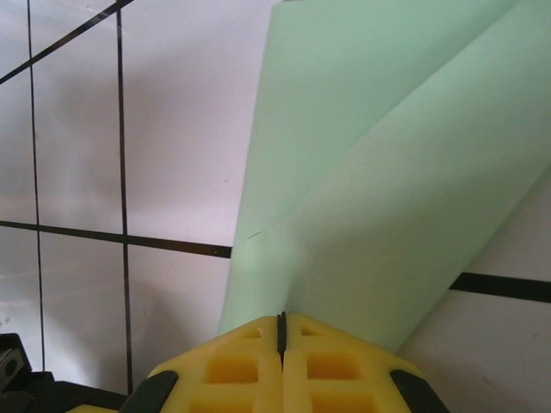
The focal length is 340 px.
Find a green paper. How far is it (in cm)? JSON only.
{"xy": [400, 138], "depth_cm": 7.4}
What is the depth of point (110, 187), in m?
0.15
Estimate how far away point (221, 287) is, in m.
0.11
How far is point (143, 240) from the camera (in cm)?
14.0
